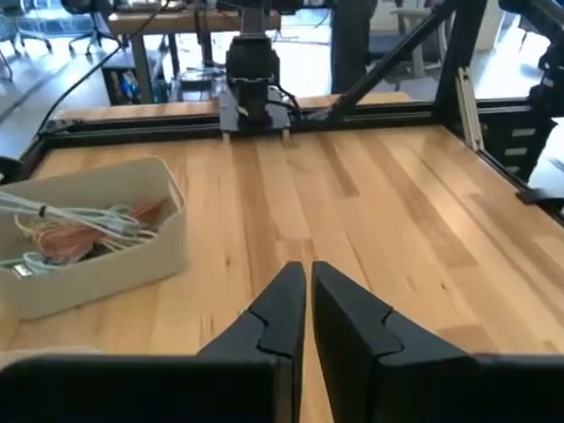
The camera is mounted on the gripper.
From this vantage point, how far off is the white bin seen at (72, 249)? Measure in inches.
roughly 14.6 inches
If you measured from the camera, would the spot at pixel (336, 371) or the spot at pixel (336, 129) be closer?
the spot at pixel (336, 371)
How far is the white bin seen at (72, 249) from the spot at pixel (492, 107)? Measure in inches.
roughly 30.4 inches
How far is the spot at pixel (492, 107) from me, looking through this camera? Measure in inches.
roughly 29.7 inches
how far away is the spot at pixel (280, 141) from the camera in this shot
Measure in inches.
roughly 26.7 inches
